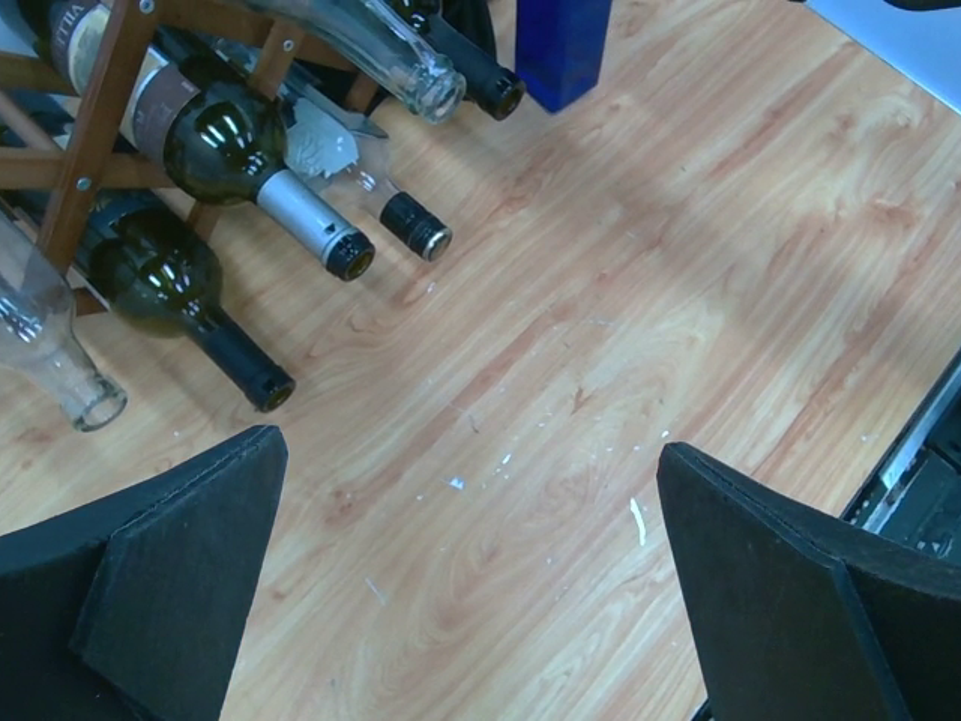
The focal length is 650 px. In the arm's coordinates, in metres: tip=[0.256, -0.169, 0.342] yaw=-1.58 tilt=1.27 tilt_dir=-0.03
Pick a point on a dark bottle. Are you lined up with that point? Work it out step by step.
Dark bottle: pixel (494, 86)
Spot straight below the gripper: (447, 576)
Gap right in the picture ≈ 0.018 m
Gap up in the picture ≈ 0.277 m
Picture right, in the arm's axes = (cos(yaw), sin(yaw)) = (cos(-1.58), sin(-1.58)) = (-0.009, -1.000)
Picture up, in the arm's axes = (-sin(yaw), cos(yaw)) = (1.000, -0.009)
Move = gap right * picture right + gap up * picture up = 0.018 * (-0.009, -1.000) + 0.277 * (1.000, -0.009) = (0.277, -0.020) m
Goal = tip + move = (0.256, -0.169) + (0.277, -0.020) = (0.533, -0.189) m
Length of the move = sqrt(0.277^2 + (-0.020)^2) = 0.278 m
Lined up (within 0.02 m)? 0.278 >= 0.02, so no
